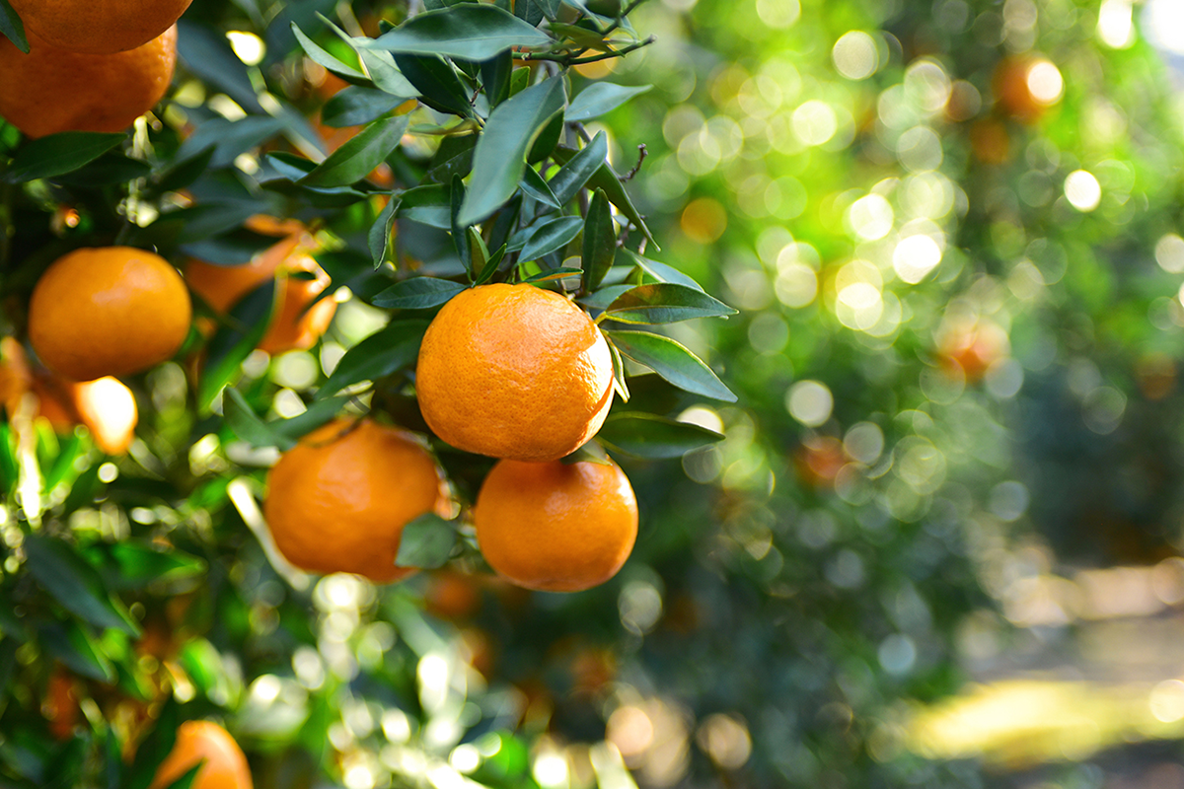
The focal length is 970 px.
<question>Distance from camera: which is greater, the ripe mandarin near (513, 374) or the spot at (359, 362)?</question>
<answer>spot at (359, 362)</answer>
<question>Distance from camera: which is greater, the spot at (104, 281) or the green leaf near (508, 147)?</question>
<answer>spot at (104, 281)</answer>
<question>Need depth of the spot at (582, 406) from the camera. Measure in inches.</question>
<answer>14</answer>
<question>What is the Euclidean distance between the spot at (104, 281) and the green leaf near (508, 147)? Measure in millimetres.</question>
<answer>233</answer>
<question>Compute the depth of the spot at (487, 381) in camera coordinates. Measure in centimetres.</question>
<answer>34</answer>
